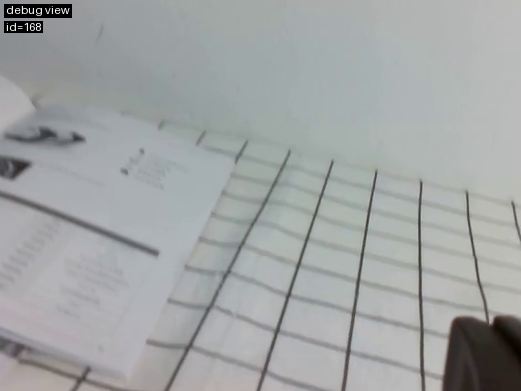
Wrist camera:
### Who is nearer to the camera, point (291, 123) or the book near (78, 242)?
The book near (78, 242).

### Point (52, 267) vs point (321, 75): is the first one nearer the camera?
Yes.

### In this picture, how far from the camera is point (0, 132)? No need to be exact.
20 in.

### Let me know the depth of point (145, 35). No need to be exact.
23 in.

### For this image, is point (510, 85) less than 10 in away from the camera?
No.

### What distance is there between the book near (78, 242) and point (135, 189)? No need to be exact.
3 in.

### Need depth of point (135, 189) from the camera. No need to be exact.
18 in.

